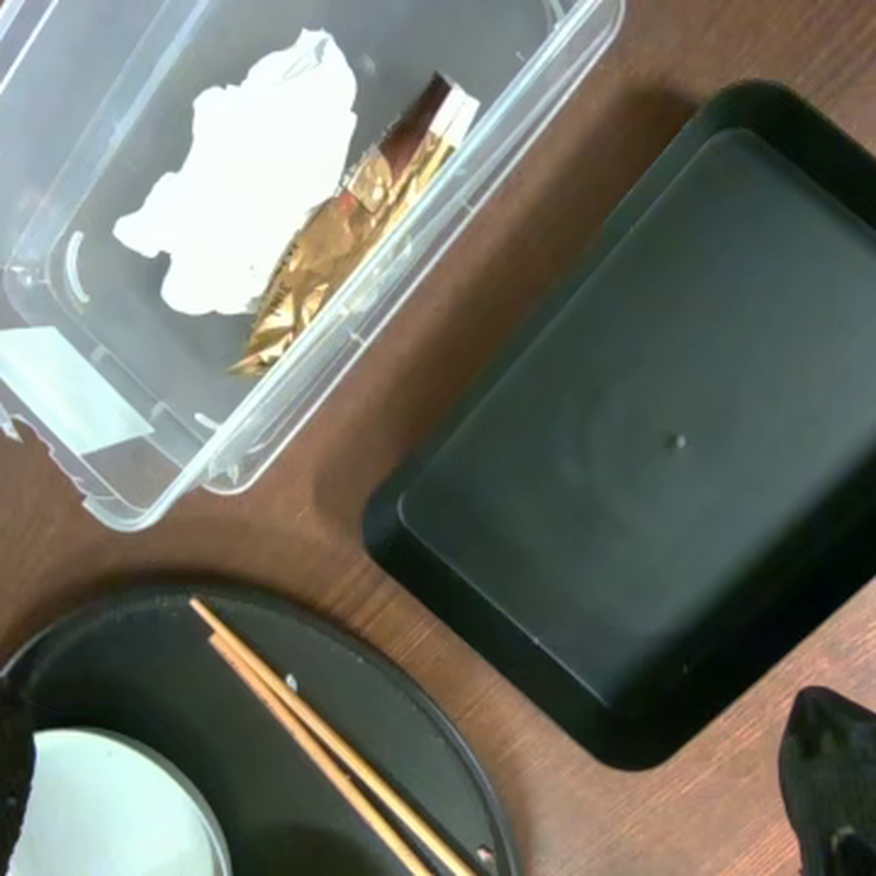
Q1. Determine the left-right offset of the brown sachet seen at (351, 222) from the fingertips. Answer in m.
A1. 0.026 to the left

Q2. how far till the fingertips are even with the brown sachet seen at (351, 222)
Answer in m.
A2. 0.309

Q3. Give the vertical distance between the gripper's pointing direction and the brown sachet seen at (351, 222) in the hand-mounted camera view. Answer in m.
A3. 0.008 up

